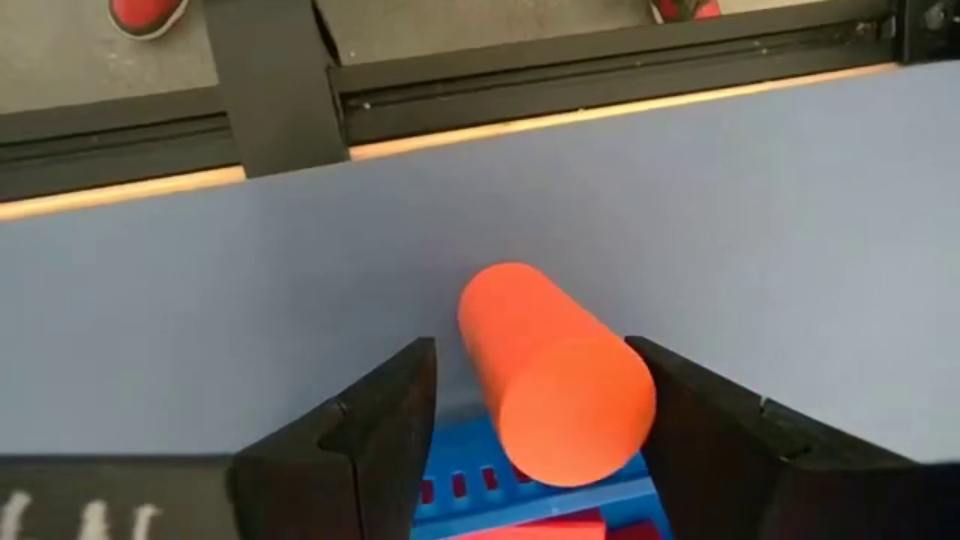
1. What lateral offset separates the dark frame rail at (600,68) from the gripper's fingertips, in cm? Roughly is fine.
2 cm right
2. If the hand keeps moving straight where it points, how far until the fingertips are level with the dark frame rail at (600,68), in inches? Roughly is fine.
about 2 in
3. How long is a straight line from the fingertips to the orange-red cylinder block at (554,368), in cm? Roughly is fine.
about 3 cm
